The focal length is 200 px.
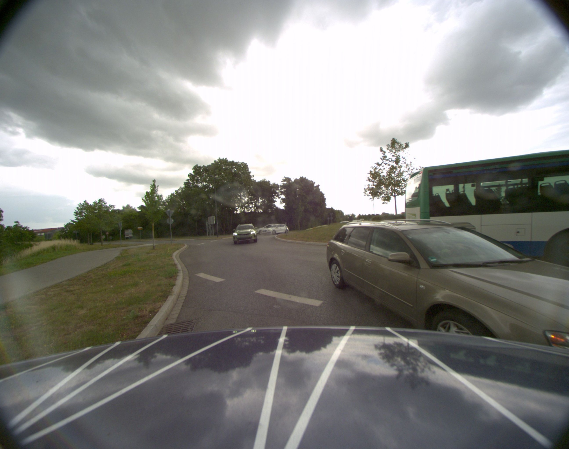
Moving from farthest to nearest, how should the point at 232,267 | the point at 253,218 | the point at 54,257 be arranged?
the point at 253,218
the point at 54,257
the point at 232,267

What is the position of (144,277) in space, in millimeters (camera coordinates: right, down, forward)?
(-4604, 1674, 6529)

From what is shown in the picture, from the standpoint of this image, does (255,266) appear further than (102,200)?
No

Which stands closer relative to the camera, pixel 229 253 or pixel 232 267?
pixel 232 267

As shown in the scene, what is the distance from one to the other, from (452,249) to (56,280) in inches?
436

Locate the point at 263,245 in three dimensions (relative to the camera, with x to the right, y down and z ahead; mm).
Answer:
(-1544, 1336, 14057)

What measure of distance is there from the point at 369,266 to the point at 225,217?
131ft

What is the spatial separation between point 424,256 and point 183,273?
24.4ft

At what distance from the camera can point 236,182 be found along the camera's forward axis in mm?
43038

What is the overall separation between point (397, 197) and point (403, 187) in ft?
3.06

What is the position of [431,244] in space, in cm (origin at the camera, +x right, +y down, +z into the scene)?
(205, 25, 282)

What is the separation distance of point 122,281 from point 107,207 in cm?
2735

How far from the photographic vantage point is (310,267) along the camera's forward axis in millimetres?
6949

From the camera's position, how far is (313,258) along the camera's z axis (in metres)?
8.63

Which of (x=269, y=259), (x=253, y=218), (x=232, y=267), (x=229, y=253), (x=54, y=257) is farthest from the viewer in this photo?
(x=253, y=218)

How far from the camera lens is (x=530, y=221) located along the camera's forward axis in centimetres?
511

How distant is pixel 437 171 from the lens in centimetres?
581

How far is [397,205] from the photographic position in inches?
270

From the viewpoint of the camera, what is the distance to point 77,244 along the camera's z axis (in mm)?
19844

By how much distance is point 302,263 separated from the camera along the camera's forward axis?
762 cm

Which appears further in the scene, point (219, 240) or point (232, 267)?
point (219, 240)

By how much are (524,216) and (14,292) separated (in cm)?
1411

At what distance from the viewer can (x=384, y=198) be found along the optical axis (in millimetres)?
18557
